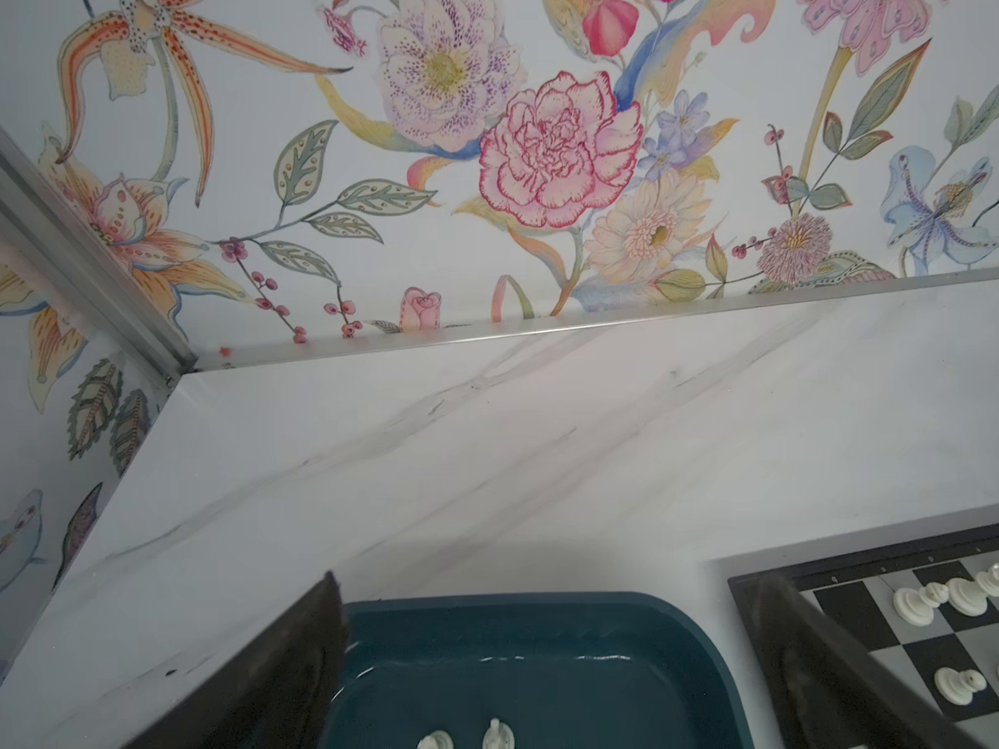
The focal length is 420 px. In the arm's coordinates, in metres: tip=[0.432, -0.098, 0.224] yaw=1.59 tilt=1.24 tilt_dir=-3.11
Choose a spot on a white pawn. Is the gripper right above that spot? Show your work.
White pawn: pixel (958, 685)
Going straight down, the gripper lands at: (556, 731)
Offset right in the image ≈ 0.224 m
Offset up in the image ≈ 0.014 m
Image right, in the arm's axes = (cos(yaw), sin(yaw)) = (cos(1.59), sin(1.59)) = (-0.019, 1.000)
Image up, in the arm's axes = (-sin(yaw), cos(yaw)) = (-1.000, -0.019)
Move = offset right × image right + offset up × image up = 0.224 × (-0.019, 1.000) + 0.014 × (-1.000, -0.019) = (-0.018, 0.224) m
New position = tip + move = (0.432, -0.098) + (-0.018, 0.224) = (0.414, 0.126) m
Distance to move = √((-0.018)² + 0.224²) = 0.225 m
Lined up (within 0.02 m)? 0.225 ≥ 0.02, so no
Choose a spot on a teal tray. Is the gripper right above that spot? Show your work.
Teal tray: pixel (596, 669)
Going straight down, the gripper lands at: (556, 731)
Offset right in the image ≈ 0.027 m
Offset up in the image ≈ 0.028 m
Image right, in the arm's axes = (cos(yaw), sin(yaw)) = (cos(1.59), sin(1.59)) = (-0.019, 1.000)
Image up, in the arm's axes = (-sin(yaw), cos(yaw)) = (-1.000, -0.019)
Move = offset right × image right + offset up × image up = 0.027 × (-0.019, 1.000) + 0.028 × (-1.000, -0.019) = (-0.029, 0.026) m
New position = tip + move = (0.432, -0.098) + (-0.029, 0.026) = (0.403, -0.072) m
Distance to move = √((-0.029)² + 0.026²) = 0.039 m
Lined up (within 0.02 m)? 0.039 ≥ 0.02, so no
